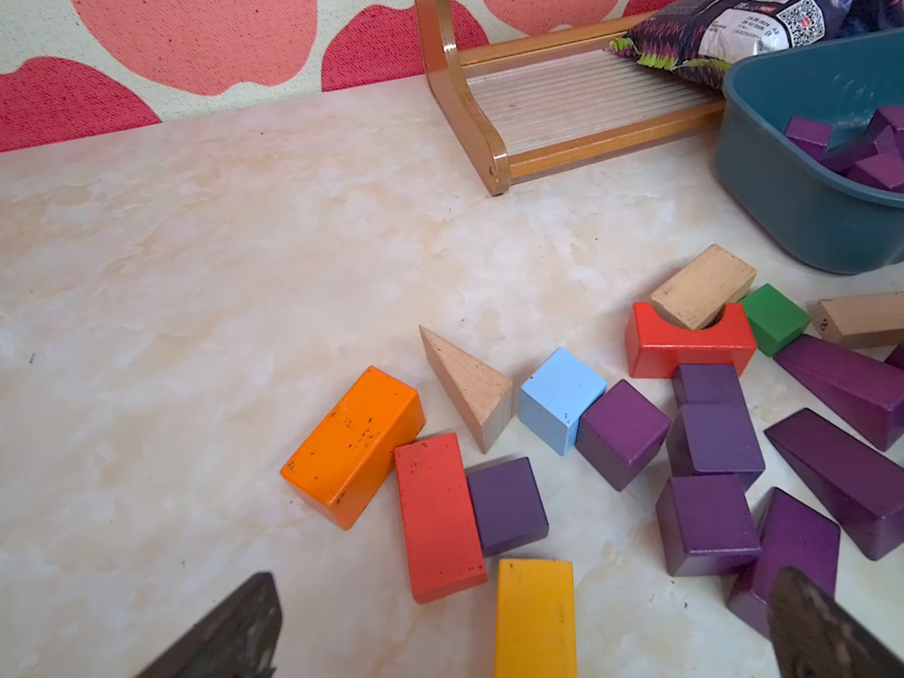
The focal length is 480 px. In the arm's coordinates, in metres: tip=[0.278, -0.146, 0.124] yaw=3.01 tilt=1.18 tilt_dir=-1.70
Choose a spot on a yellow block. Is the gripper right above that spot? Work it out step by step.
Yellow block: pixel (535, 657)
Going straight down, the gripper lands at: (521, 666)
Gap right in the picture ≈ 0.006 m
Gap up in the picture ≈ 0.002 m
Picture right, in the arm's axes = (cos(yaw), sin(yaw)) = (cos(3.01), sin(3.01)) = (-0.991, 0.131)
Picture up, in the arm's axes = (-sin(yaw), cos(yaw)) = (-0.131, -0.991)
Move = gap right × picture right + gap up × picture up = 0.006 × (-0.991, 0.131) + 0.002 × (-0.131, -0.991) = (-0.006, -0.001) m
Goal = tip + move = (0.278, -0.146) + (-0.006, -0.001) = (0.272, -0.147) m
Length of the move = √((-0.006)² + (-0.001)²) = 0.006 m
Lined up (within 0.02 m)? 0.006 < 0.02, so yes
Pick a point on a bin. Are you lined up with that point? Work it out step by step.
Bin: pixel (881, 223)
Going straight down, the gripper lands at: (521, 666)
Gap right in the picture ≈ 0.197 m
Gap up in the picture ≈ 0.180 m
Picture right, in the arm's axes = (cos(yaw), sin(yaw)) = (cos(3.01), sin(3.01)) = (-0.991, 0.131)
Picture up, in the arm's axes = (-sin(yaw), cos(yaw)) = (-0.131, -0.991)
Move = gap right × picture right + gap up × picture up = 0.197 × (-0.991, 0.131) + 0.180 × (-0.131, -0.991) = (-0.219, -0.153) m
Goal = tip + move = (0.278, -0.146) + (-0.219, -0.153) = (0.059, -0.299) m
Length of the move = √((-0.219)² + (-0.153)²) = 0.267 m
Lined up (within 0.02 m)? 0.267 ≥ 0.02, so no
